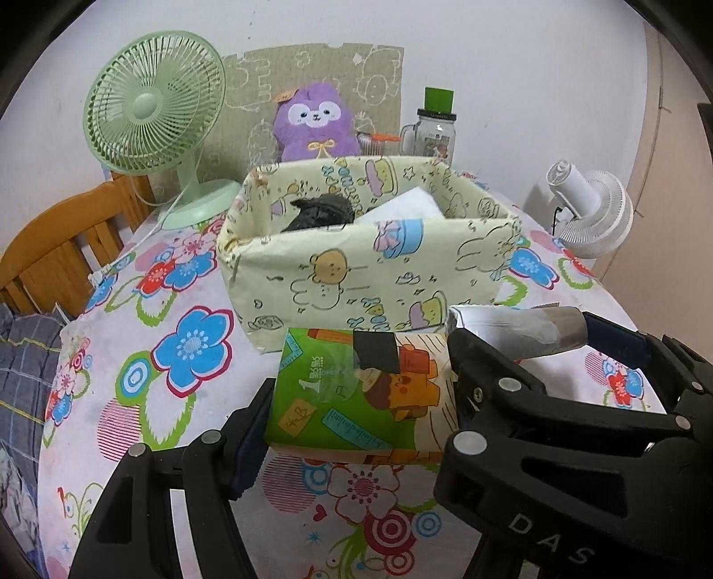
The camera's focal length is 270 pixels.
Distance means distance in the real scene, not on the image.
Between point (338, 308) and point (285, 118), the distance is 40.0 cm.
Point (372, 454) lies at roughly 8.8 cm from the camera.
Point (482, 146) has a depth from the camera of 54.7 cm.
